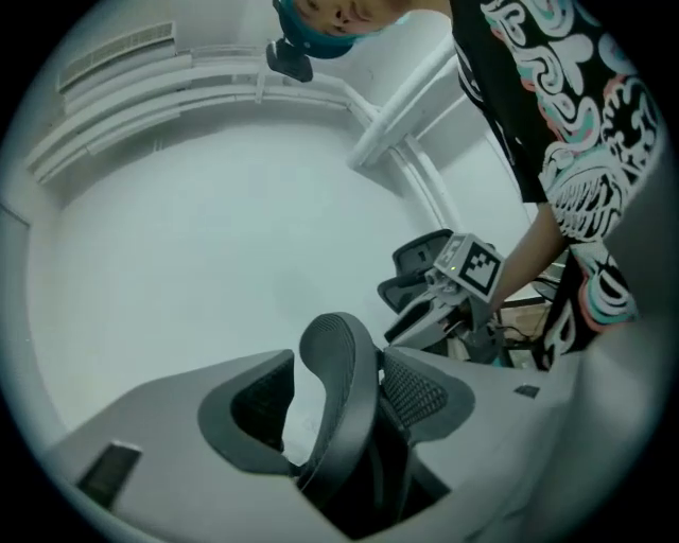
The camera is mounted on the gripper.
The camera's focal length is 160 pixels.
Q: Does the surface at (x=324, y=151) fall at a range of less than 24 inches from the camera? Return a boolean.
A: False
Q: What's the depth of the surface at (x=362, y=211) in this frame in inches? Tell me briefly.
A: Roughly 50.3 inches from the viewpoint.
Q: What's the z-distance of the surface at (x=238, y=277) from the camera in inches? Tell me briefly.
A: About 31.0 inches from the camera.
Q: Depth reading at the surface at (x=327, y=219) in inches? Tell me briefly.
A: About 44.0 inches from the camera.
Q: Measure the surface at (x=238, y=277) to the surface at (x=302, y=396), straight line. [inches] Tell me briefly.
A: I'd say 30.0 inches.
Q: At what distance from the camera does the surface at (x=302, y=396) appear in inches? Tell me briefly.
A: Approximately 30.0 inches.
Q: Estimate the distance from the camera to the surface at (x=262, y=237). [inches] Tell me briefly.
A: Looks like 35.1 inches.
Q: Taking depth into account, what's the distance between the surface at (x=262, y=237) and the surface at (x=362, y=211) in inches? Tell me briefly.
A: I get 31.9 inches.
